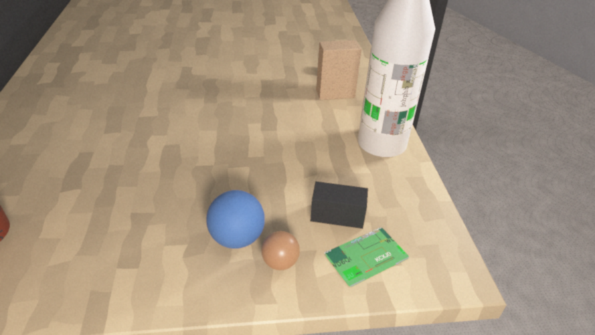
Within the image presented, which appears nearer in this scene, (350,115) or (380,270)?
(380,270)

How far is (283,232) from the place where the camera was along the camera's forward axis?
1.621 ft

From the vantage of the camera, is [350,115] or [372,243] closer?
[372,243]

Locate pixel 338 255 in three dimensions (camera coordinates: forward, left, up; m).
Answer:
(0.521, -0.047, -0.102)

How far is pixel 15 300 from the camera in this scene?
0.463 meters

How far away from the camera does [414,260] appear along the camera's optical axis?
0.521 meters

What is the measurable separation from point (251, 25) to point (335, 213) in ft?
2.042

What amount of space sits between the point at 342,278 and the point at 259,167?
21.5 cm

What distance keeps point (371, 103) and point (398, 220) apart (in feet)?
0.551

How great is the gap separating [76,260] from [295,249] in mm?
247

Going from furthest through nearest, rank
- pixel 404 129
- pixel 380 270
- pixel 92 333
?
pixel 404 129 > pixel 380 270 > pixel 92 333

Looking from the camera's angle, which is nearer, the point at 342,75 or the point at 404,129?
the point at 404,129

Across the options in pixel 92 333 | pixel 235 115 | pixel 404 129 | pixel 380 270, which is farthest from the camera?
pixel 235 115

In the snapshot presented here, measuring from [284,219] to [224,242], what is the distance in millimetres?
96

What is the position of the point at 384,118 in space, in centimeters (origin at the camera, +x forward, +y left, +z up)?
(62.5, -12.1, 6.8)

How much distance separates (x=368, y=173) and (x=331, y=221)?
0.117 meters

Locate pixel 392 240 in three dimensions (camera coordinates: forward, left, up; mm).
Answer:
(541, -115, -88)

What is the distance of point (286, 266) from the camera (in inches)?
19.06

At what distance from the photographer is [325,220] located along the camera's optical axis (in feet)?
1.821

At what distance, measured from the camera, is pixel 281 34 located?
986mm

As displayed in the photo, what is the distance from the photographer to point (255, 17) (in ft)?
3.452

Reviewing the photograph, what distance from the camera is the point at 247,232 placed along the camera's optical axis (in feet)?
1.604

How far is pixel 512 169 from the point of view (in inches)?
81.94
